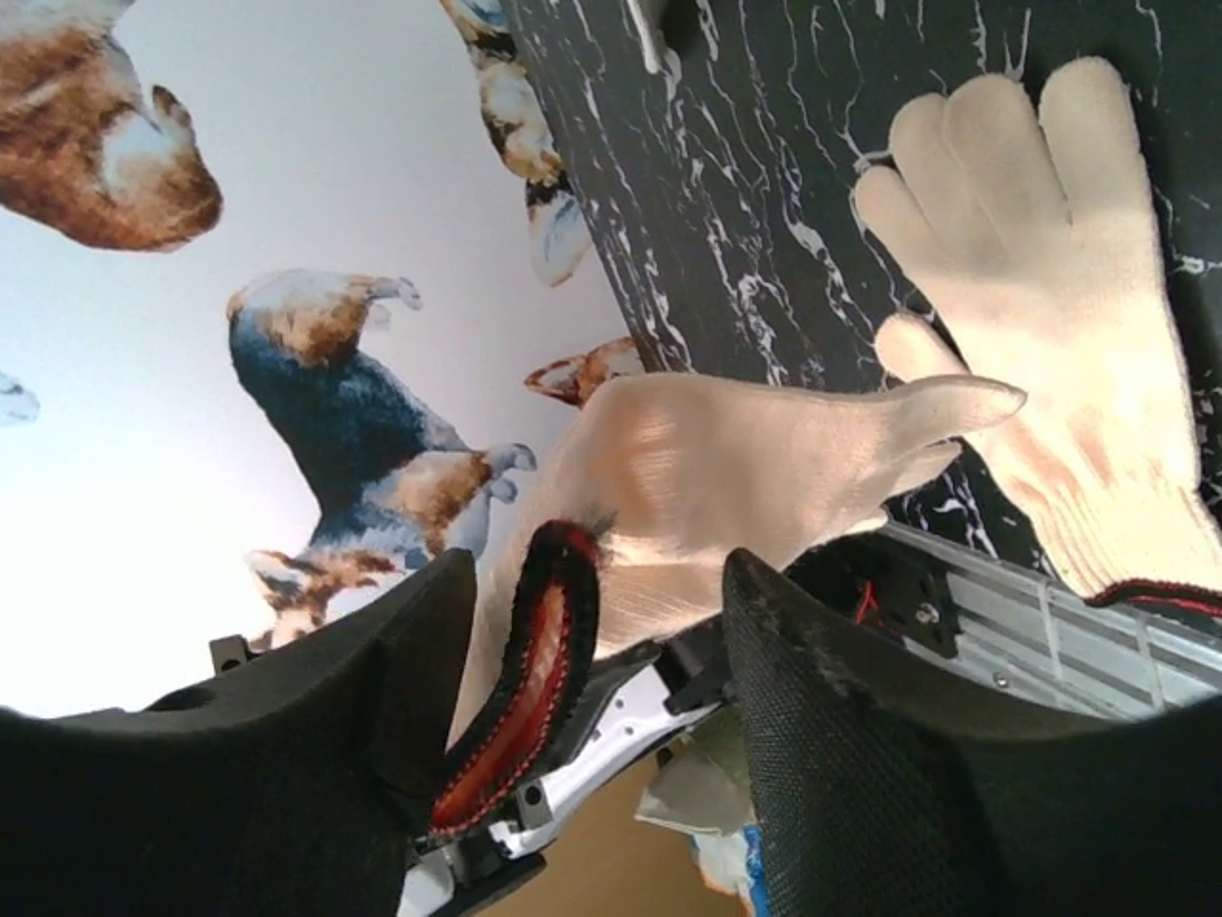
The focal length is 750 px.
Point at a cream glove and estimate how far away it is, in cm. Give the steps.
Pixel: (1020, 224)
Edges: (976, 80), (1077, 591)
Size in pixels = √((1077 - 976)² + (591 - 80)²) = 521 px
Real size ≈ 20.3 cm
Depth = focal length × real size / size in pixels = 750 × 20.3 / 521 = 29.2 cm
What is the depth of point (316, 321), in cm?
66.8
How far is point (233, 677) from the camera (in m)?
0.083
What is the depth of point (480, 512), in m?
0.754
